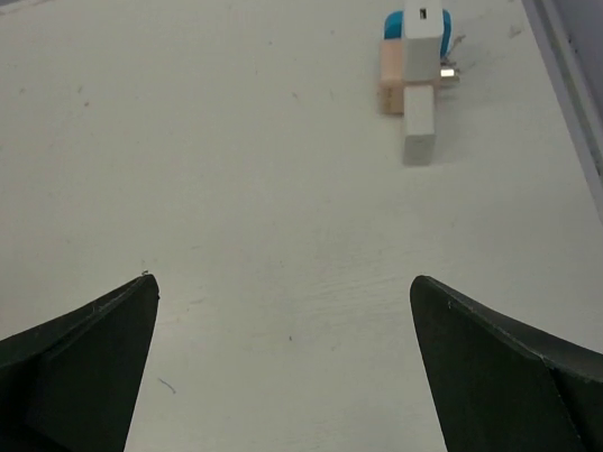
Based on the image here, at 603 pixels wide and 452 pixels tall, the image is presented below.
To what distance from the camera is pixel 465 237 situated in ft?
1.423

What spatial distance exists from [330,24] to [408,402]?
1.393ft

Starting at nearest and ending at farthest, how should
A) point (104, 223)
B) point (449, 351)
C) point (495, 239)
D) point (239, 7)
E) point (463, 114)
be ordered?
1. point (449, 351)
2. point (495, 239)
3. point (463, 114)
4. point (104, 223)
5. point (239, 7)

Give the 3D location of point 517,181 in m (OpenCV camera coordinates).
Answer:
(0.213, -0.044, 0.441)

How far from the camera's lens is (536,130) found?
1.484 feet

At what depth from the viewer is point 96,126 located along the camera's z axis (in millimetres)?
542

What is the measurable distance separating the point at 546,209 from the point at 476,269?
0.295 feet

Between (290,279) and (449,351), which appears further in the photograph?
(290,279)

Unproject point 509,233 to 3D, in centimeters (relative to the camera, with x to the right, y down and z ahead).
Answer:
(19.9, 0.8, 42.8)

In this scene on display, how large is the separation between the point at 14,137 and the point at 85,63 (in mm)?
135

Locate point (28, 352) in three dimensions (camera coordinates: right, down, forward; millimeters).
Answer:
(-51, 24, 80)

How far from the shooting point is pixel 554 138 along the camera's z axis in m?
0.447

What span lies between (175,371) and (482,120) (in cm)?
40.8

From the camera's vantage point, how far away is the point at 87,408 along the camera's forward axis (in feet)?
0.314

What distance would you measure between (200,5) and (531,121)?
423 millimetres

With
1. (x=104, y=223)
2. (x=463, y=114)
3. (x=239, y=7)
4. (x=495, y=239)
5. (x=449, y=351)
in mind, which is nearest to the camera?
(x=449, y=351)

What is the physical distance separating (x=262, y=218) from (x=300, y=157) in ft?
0.259

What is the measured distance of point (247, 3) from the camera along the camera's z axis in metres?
0.557

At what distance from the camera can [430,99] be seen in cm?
42.4

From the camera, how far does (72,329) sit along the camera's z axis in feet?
0.307

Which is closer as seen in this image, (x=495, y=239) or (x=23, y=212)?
(x=495, y=239)

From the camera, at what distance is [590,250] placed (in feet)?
1.354
